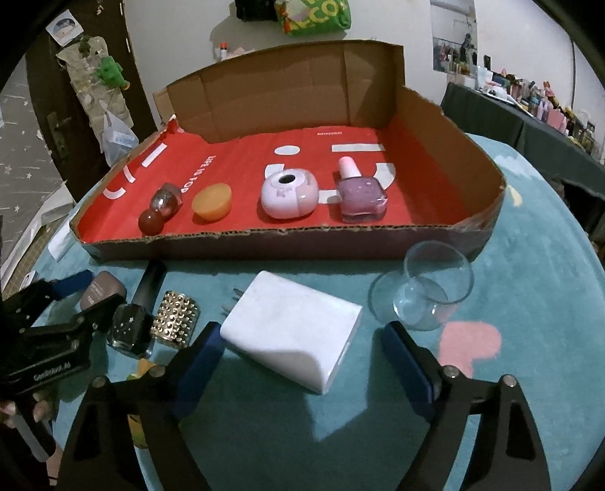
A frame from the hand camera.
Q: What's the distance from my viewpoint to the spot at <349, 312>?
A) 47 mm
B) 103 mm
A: B
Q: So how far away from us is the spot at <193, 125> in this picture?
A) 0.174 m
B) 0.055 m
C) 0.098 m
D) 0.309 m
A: D
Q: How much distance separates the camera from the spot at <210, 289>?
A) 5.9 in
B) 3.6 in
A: A
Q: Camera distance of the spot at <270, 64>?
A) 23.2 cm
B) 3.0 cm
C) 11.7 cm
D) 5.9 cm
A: A
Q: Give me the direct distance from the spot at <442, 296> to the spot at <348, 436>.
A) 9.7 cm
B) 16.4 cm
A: A
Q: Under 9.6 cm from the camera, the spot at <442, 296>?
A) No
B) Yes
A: A
